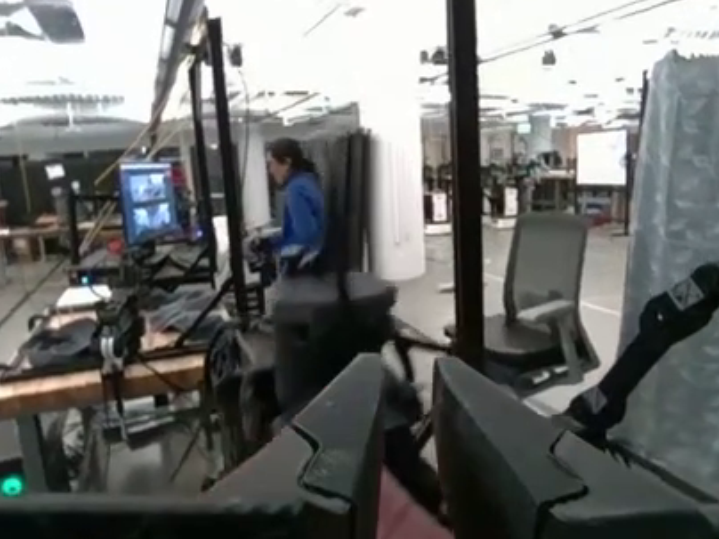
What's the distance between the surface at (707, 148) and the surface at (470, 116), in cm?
204.7 cm.
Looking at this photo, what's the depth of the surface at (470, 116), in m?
0.822 m.
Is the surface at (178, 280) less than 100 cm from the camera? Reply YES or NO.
NO.
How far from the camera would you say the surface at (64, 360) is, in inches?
69.6 in.
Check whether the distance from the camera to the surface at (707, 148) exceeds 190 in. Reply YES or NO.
NO.
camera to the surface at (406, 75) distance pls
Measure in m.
5.514 m.
